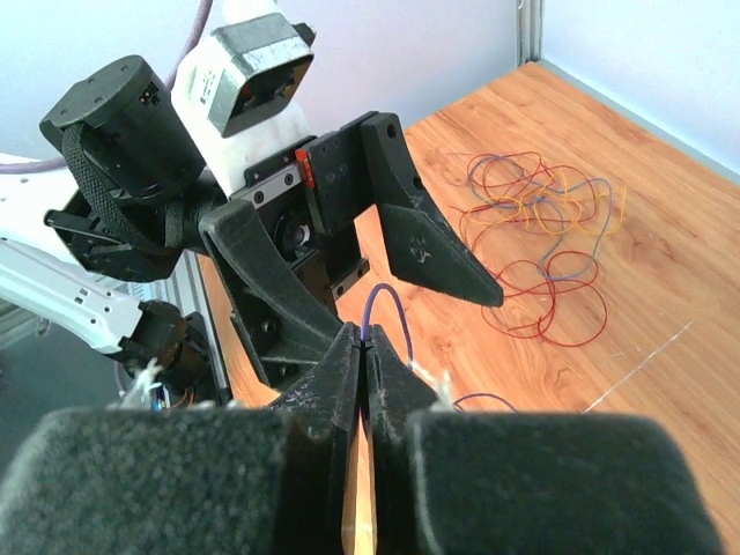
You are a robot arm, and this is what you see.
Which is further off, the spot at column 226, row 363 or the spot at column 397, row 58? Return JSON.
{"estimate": "spot at column 397, row 58"}
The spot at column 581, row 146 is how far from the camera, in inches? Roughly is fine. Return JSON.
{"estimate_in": 27}
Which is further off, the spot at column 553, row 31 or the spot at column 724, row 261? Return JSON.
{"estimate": "spot at column 553, row 31"}
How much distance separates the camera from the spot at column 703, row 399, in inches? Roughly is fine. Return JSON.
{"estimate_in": 18}
